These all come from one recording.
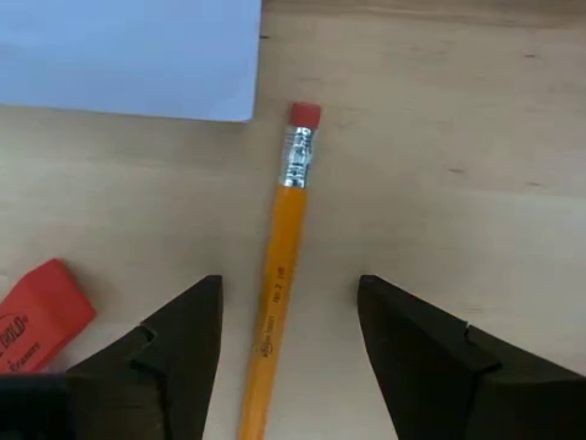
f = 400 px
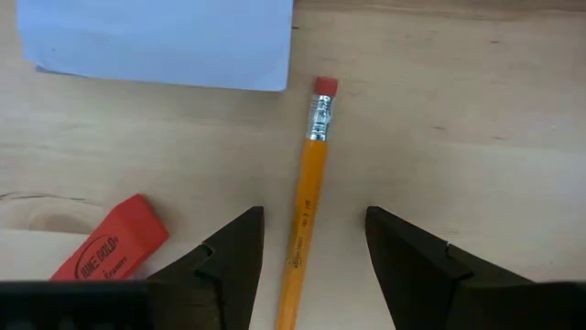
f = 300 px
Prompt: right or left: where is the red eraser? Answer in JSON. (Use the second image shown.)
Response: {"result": "left"}

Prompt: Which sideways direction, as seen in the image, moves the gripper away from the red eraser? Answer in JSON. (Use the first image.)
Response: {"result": "right"}

